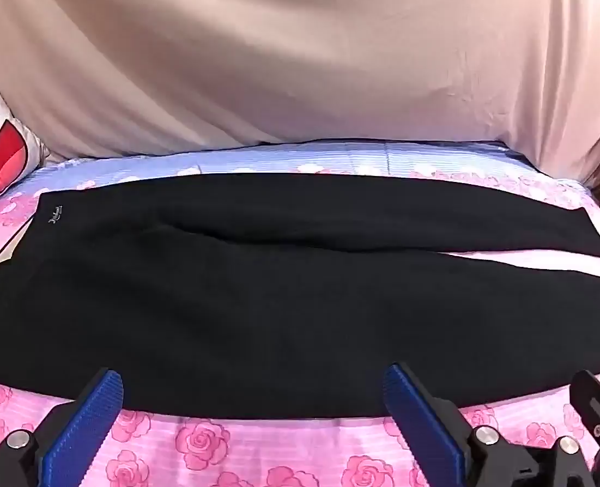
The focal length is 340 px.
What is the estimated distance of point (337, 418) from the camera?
0.188 meters

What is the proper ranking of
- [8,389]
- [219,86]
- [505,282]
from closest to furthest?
[8,389] → [505,282] → [219,86]

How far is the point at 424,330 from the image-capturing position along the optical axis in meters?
0.226

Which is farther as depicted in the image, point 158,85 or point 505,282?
point 158,85

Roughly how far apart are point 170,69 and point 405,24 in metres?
0.327

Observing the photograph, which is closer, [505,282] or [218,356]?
[218,356]

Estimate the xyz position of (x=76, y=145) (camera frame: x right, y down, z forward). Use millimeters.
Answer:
(-425, -202, 530)

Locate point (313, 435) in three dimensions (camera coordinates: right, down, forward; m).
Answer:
(0.011, 0.114, 0.178)

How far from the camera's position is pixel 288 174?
39.1 centimetres

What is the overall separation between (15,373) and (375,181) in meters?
0.407

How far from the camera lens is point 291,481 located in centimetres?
15.4

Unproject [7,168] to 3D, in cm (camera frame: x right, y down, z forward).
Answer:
(-55.6, -16.4, 45.8)

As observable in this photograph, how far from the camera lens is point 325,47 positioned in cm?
37.8

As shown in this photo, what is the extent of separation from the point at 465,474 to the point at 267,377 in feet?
0.519

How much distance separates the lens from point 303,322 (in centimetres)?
23.3

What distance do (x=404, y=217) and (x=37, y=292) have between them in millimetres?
364

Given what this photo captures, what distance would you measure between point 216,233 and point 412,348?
0.194m

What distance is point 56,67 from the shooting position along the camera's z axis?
39.4cm

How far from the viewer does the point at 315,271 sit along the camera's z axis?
26.9 cm

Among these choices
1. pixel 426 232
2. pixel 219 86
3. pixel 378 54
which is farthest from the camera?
pixel 219 86

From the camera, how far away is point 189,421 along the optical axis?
18.1 cm

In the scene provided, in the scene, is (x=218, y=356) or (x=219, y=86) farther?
(x=219, y=86)

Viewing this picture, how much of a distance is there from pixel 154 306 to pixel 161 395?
72 mm
